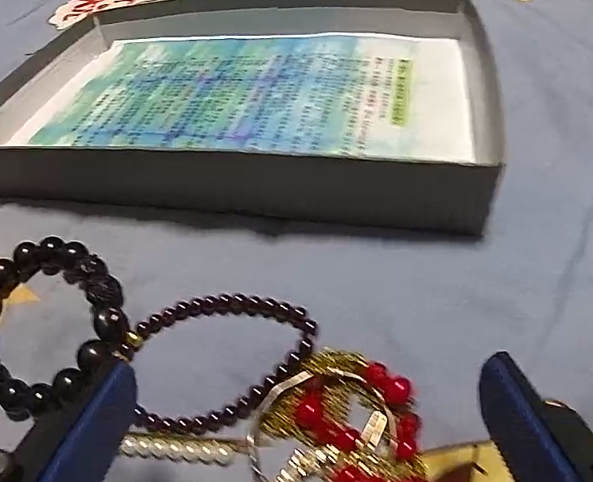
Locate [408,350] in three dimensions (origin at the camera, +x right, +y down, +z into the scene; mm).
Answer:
(38, 37, 159)

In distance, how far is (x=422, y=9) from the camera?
0.296 m

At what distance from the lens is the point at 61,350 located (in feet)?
0.583

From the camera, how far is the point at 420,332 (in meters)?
0.162

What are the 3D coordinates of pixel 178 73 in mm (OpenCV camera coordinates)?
(-80, -113, 311)

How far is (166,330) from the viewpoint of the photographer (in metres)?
0.174

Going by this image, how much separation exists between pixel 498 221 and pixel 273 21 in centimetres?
22.5

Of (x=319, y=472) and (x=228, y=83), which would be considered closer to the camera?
(x=319, y=472)

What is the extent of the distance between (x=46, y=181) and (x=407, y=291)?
17.6cm

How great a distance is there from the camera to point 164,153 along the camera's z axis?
186 millimetres

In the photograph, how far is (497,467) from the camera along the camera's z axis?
0.133 m

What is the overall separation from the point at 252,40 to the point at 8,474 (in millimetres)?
327

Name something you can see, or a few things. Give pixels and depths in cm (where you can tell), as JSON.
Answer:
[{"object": "black bracelet", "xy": [40, 326]}, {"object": "grey box", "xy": [230, 174], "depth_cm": 18.9}, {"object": "purple bracelet", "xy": [222, 356]}, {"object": "pearl strand", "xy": [181, 449]}]

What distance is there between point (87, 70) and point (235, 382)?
0.934 ft

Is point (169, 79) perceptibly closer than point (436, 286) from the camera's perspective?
No

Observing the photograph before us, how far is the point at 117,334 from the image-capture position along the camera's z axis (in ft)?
0.569

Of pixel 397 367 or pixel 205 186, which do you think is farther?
pixel 205 186

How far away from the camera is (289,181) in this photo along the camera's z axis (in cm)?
18.5
